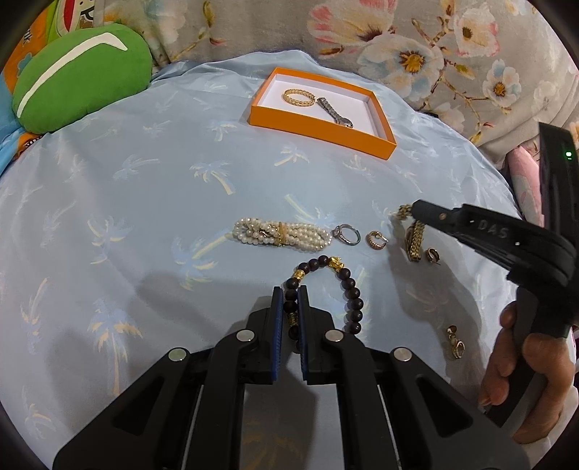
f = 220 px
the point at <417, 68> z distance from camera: 35.8 cm.
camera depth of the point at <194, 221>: 15.3 cm.
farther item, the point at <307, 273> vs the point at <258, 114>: The point at <258, 114>.
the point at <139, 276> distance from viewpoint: 11.6 cm.
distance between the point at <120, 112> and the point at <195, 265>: 31.8 cm.
